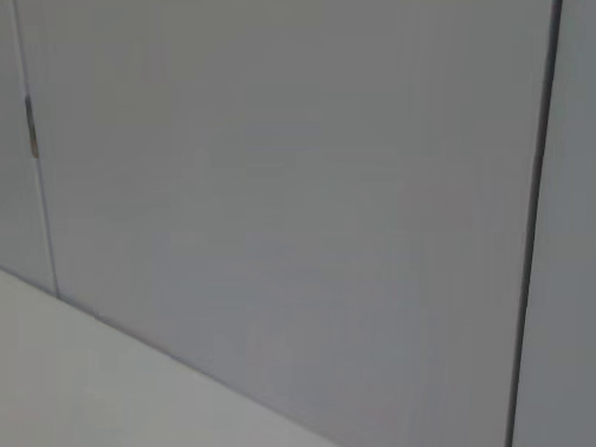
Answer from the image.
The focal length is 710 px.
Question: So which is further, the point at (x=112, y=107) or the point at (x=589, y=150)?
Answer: point at (x=112, y=107)

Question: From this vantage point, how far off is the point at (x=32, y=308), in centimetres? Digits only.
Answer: 57.1

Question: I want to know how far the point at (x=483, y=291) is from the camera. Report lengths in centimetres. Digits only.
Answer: 31.1

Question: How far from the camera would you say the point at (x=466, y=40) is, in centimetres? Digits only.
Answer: 28.0

